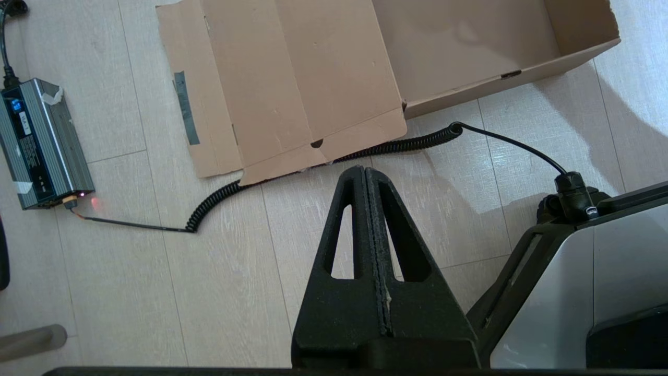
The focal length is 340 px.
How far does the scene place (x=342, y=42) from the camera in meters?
0.544

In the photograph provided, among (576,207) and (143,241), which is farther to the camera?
(143,241)

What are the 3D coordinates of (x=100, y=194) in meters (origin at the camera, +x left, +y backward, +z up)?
(0.477, -0.689, -0.004)

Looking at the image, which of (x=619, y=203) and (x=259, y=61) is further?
(x=259, y=61)

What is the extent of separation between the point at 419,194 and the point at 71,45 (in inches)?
29.90

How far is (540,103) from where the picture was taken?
60.4cm

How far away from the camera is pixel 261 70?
624 mm

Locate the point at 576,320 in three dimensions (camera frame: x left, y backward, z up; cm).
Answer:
(-25.5, -35.4, -13.5)

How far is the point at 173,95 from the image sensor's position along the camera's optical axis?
67.2cm

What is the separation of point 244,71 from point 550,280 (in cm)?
58.2

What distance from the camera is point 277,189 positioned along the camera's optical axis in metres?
0.651

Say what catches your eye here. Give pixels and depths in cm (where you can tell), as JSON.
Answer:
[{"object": "coiled black cable", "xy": [405, 145]}, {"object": "tile floor", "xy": [156, 292], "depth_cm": 67.5}]

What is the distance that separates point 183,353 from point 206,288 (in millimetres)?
140

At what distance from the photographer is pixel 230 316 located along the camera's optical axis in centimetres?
65.8

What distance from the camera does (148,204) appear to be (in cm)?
67.8

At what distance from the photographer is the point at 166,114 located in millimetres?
673

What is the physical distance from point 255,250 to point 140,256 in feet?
0.789
